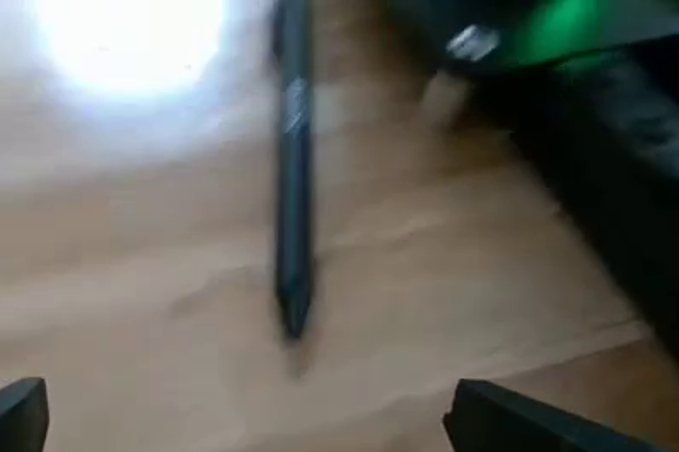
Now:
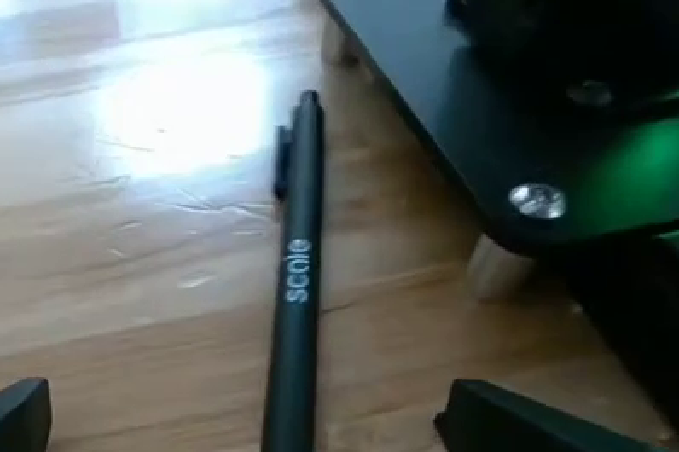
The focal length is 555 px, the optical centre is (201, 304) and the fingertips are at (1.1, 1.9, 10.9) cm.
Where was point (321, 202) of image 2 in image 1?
[309, 52]
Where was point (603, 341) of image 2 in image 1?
[522, 156]
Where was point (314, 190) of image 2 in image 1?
[305, 41]
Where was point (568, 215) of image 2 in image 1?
[497, 50]
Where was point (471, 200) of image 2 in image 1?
[427, 42]
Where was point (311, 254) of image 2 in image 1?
[303, 98]
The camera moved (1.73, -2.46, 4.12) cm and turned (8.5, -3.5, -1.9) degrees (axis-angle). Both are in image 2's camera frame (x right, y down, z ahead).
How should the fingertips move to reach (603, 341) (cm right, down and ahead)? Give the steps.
In image 1: (522, 156)
Lens distortion: small
With the camera's turn undone = (522, 156) rotated by (-8.5, 3.5, 1.9) degrees = (563, 249)
Shift in y = 249 − 341 = -92 px
Pixels from centre = 249 − 304 = -55 px
Depth = (focal length × move down − pixels from centre × move ahead) / shift = (555 × (-2.46) − (-55) × 4.12) / (-92) = (-1365.3 − (-226.6)) / (-92) = -1138.7 / (-92) = 12.4 cm
Right of the camera = (x − centre x) × depth / focal length = (603 − 201) × 12.4 / 555 = 9.0 cm
Down from the camera = (y − centre y) × depth / focal length = (341 − 304) × 12.4 / 555 = 0.8 cm
Offset = (right, down, depth) − fingertips = (9.0, 0.8, 12.4) − (1.1, 1.9, 10.9) = (7.9, -1.1, 1.5) cm
Between the fingers? no
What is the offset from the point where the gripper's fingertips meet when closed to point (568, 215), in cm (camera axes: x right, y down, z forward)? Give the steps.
In image 1: (497, 50)
Lens distortion: small
With the camera's turn undone = (497, 50) rotated by (-8.5, 3.5, 1.9) degrees = (531, 147)
Shift in y = 147 − 215 = -68 px
Pixels from centre = 147 − 304 = -157 px
Depth = (focal length × move down − pixels from centre × move ahead) / shift = (555 × (-2.46) − (-157) × 4.12) / (-68) = (-1365.3 − (-646.84)) / (-68) = -718.46 / (-68) = 10.6 cm
Right of the camera = (x − centre x) × depth / focal length = (568 − 201) × 10.6 / 555 = 7.0 cm
Down from the camera = (y − centre y) × depth / focal length = (215 − 304) × 10.6 / 555 = -1.7 cm
Offset = (right, down, depth) − fingertips = (7.0, -1.7, 10.6) − (1.1, 1.9, 10.9) = (5.9, -3.6, -0.3) cm
Between the fingers? no
